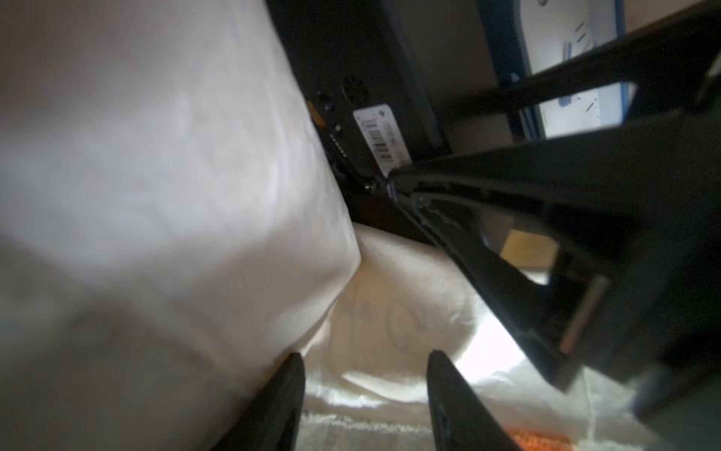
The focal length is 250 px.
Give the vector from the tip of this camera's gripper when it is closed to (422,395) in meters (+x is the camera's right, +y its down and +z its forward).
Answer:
(0.025, 0.020, 0.015)

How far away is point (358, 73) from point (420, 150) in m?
0.031

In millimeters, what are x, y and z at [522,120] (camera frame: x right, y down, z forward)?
(70, -42, 112)

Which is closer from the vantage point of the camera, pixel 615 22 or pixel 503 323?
pixel 503 323

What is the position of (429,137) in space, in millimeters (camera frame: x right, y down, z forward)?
(21, -26, 84)

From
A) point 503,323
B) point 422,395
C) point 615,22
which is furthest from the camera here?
point 615,22

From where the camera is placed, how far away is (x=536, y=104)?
0.099m

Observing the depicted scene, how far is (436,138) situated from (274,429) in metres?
0.094

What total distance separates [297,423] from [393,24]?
0.401ft

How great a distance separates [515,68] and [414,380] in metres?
0.137

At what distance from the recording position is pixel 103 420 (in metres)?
0.064

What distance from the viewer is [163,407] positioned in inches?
2.88

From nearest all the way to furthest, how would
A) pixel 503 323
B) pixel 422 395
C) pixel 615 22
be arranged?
pixel 503 323
pixel 422 395
pixel 615 22

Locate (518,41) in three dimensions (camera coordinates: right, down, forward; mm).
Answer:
(66, -73, 109)

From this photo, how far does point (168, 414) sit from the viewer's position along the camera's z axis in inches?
2.94

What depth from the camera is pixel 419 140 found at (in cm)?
8.6

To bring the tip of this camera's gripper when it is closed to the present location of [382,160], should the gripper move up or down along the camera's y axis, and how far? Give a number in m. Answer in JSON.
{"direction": "up", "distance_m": 0.074}

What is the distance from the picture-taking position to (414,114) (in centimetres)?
8.0

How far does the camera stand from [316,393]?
11.3 cm

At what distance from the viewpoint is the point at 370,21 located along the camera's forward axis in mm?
68

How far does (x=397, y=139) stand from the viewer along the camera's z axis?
9.0 cm

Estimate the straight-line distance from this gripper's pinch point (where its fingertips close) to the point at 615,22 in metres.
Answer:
0.224

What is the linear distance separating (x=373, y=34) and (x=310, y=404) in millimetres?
133

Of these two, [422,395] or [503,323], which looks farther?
[422,395]
